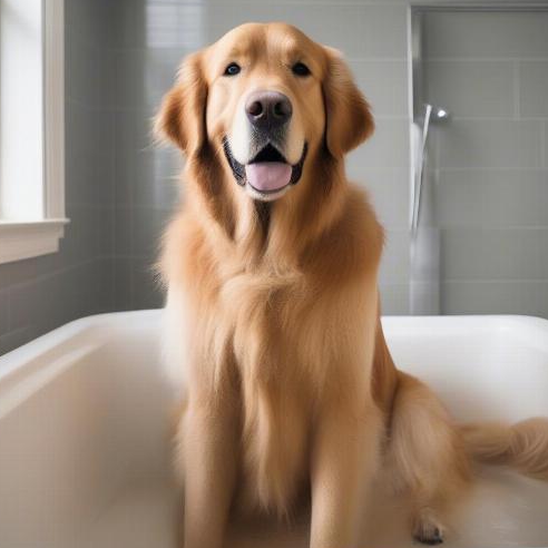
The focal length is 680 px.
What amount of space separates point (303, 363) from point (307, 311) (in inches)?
3.2

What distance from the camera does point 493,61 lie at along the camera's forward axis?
102 inches

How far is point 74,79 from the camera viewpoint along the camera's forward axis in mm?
2195

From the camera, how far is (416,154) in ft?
8.44

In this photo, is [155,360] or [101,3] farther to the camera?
[101,3]

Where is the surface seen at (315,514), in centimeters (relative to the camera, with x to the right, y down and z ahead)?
(6, 37, 106)

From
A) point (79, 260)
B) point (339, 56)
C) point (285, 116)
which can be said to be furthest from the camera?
point (79, 260)

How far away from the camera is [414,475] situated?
129 centimetres

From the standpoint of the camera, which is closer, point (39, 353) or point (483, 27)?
point (39, 353)

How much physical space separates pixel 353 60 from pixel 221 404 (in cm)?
182

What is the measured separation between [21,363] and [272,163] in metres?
0.57

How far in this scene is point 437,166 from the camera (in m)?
2.60

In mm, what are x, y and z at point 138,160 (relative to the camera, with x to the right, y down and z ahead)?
(-518, -433, 2586)

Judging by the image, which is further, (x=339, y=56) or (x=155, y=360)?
(x=155, y=360)

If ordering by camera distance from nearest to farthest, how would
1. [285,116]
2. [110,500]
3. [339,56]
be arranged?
[285,116] → [339,56] → [110,500]

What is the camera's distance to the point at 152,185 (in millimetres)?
2597

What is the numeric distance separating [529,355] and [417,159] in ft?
3.65

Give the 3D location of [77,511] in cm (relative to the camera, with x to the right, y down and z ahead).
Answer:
(-38, 45, 129)

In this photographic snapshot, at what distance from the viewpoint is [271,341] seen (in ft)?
3.47

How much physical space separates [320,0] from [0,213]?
1.43 meters

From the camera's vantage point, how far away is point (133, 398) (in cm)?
167

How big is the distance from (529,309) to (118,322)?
65.9 inches

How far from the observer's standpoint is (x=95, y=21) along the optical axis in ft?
7.85
